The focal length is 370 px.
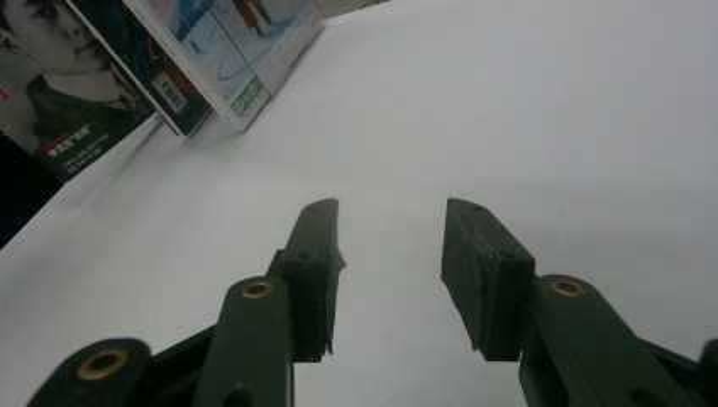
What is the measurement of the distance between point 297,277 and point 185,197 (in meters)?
0.297

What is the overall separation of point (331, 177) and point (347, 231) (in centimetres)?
5.4

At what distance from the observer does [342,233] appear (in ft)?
0.734

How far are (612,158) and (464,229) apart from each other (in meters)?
0.133

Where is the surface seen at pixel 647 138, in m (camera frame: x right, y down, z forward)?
(0.139, -0.032, 0.176)

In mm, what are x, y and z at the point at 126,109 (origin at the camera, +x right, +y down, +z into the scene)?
(-275, -112, 434)

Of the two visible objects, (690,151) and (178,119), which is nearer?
(690,151)

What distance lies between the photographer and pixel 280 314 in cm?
6.3

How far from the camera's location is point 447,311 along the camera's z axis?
167mm

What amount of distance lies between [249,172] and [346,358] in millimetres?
191

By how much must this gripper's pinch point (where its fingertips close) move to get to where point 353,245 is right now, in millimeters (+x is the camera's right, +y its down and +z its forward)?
(-12, 17, 103)

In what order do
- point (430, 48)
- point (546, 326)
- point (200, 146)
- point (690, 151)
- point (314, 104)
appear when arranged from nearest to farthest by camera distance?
point (546, 326)
point (690, 151)
point (430, 48)
point (314, 104)
point (200, 146)

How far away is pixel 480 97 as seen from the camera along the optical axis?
24.5 centimetres

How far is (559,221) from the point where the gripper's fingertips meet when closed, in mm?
102

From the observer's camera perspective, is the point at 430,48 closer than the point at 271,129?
Yes

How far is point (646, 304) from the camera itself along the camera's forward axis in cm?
13.6

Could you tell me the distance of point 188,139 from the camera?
0.408 m

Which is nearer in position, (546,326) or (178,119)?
(546,326)

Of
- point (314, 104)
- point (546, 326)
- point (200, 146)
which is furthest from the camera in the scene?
point (200, 146)

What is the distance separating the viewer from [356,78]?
329 mm

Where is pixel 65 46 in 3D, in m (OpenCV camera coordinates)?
(-0.302, -0.162, 0.376)

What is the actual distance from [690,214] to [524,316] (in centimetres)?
12.7

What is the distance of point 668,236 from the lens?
0.480ft

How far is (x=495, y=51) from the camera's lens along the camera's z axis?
0.267 meters

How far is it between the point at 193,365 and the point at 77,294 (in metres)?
0.331

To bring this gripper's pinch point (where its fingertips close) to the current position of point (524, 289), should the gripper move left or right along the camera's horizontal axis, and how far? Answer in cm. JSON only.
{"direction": "right", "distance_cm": 2.4}

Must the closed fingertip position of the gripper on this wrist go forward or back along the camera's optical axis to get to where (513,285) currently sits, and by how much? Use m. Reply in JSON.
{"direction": "back", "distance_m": 0.039}
